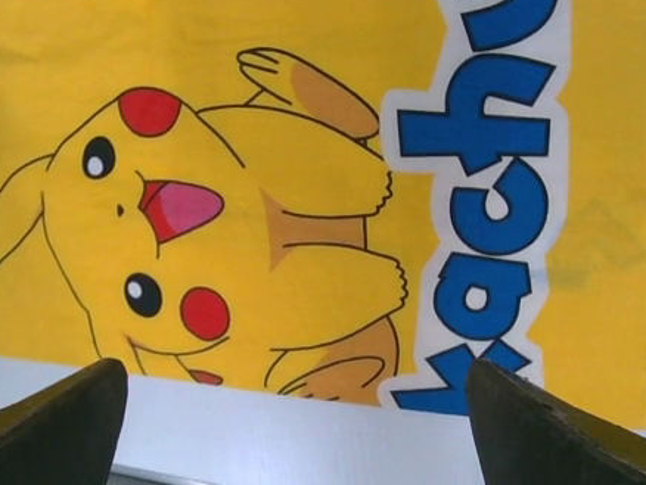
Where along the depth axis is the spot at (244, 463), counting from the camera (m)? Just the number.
0.374
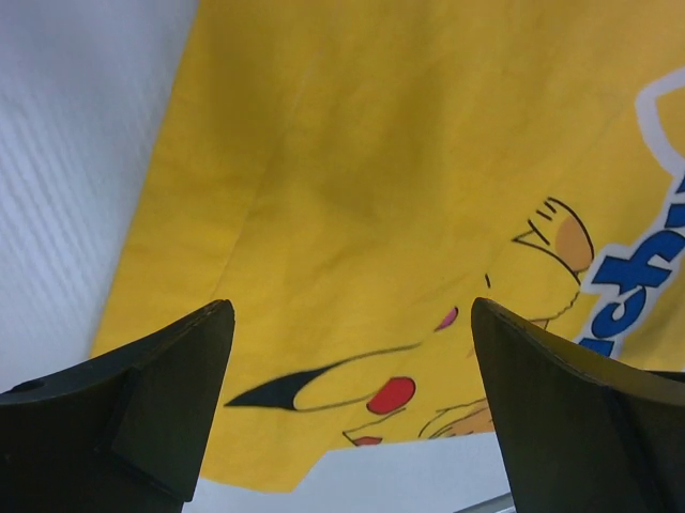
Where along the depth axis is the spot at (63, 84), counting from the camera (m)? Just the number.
0.138
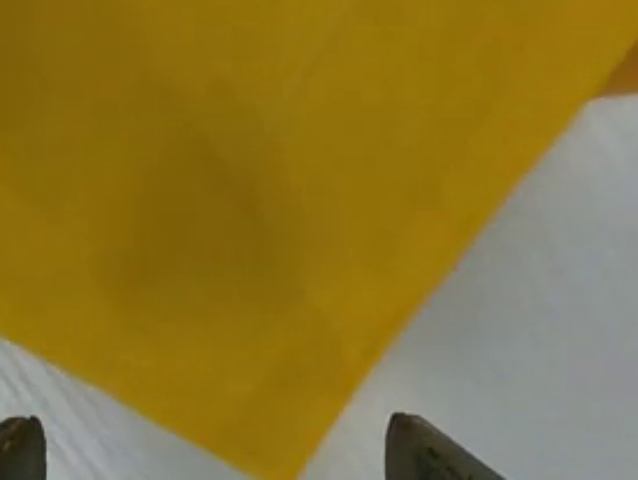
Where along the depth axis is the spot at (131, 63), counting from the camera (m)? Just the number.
0.155
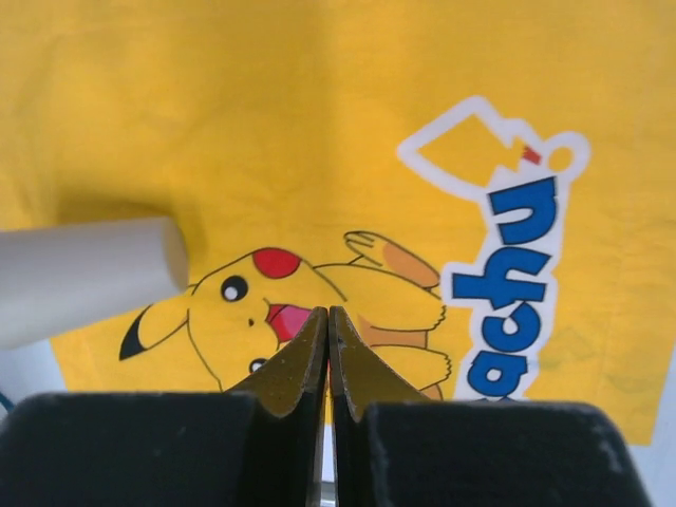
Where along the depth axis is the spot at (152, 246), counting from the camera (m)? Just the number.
0.294
